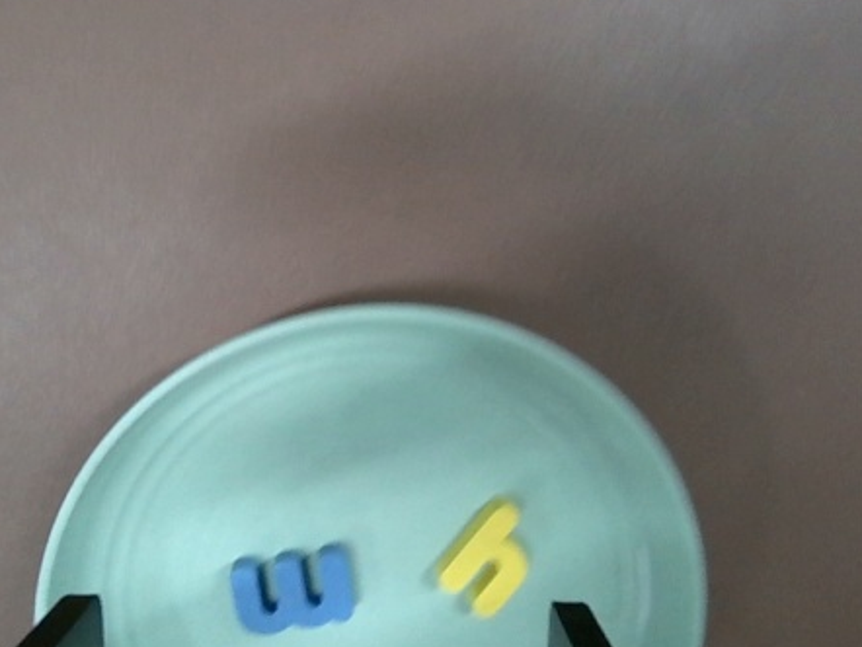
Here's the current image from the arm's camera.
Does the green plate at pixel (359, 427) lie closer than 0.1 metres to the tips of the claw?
Yes
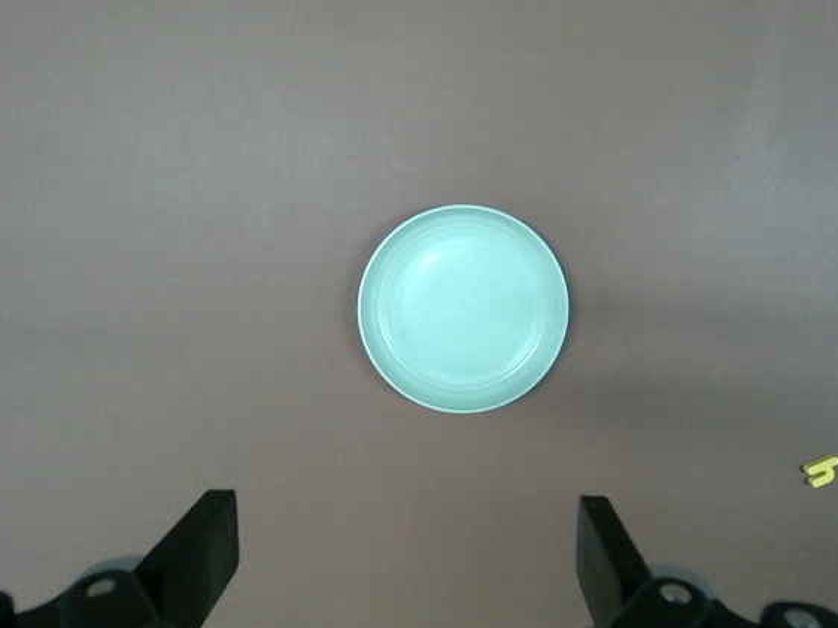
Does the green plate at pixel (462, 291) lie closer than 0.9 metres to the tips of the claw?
Yes
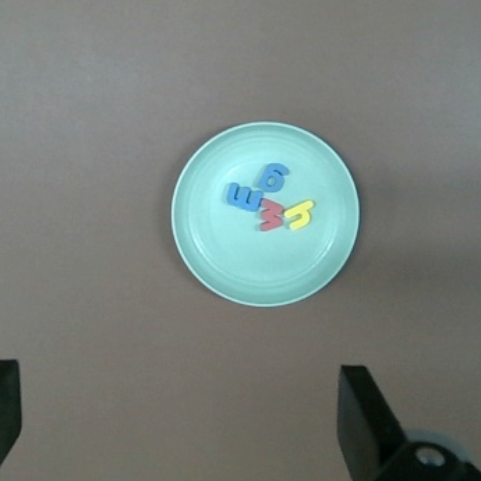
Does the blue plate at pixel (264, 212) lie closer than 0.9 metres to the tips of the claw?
Yes
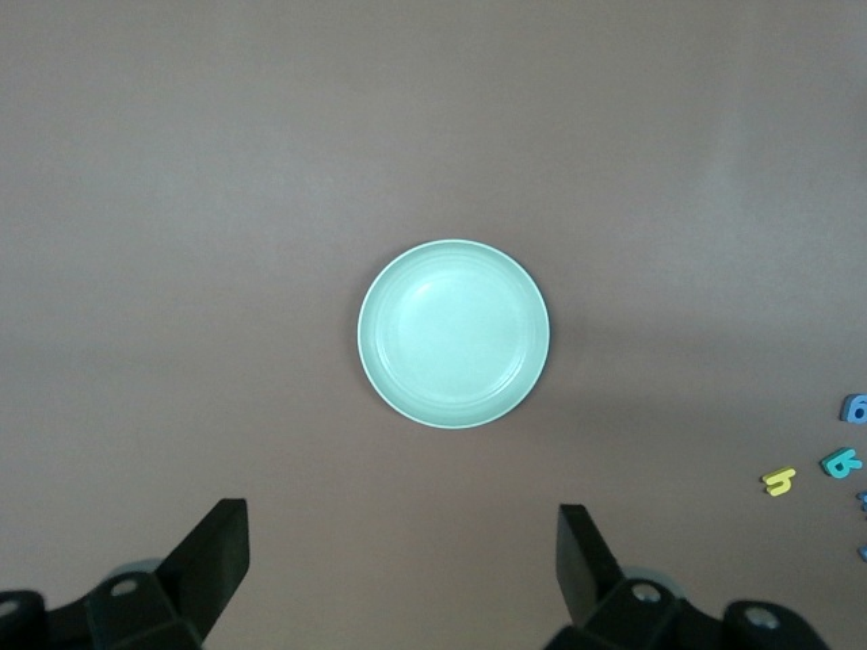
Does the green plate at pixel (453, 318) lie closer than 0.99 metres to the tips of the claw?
Yes
